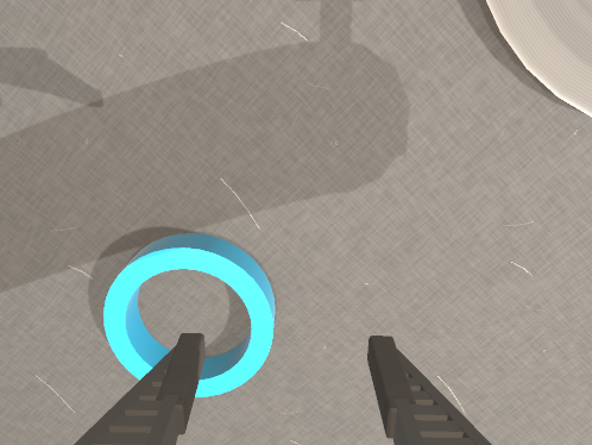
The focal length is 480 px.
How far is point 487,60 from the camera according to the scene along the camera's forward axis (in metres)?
0.259

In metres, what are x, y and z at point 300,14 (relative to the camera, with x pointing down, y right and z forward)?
(-0.108, 0.002, 0.252)

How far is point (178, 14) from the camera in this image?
0.252 meters

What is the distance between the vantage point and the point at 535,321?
30.9 cm

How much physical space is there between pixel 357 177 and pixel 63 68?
174 millimetres

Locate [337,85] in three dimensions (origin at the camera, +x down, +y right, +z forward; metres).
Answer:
(-0.075, 0.022, 0.264)

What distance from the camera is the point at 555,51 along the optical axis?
243 mm

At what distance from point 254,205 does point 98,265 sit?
0.353ft

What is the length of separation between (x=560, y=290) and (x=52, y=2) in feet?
1.100

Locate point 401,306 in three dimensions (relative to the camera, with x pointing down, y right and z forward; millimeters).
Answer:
(53, 67, 306)

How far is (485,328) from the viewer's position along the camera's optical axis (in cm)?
31.1

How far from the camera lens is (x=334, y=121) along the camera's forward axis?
0.270 meters

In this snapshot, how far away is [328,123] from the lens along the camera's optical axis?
0.886 ft

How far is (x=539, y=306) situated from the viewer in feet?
1.003

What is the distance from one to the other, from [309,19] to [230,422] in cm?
26.7

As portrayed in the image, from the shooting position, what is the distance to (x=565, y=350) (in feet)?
1.036
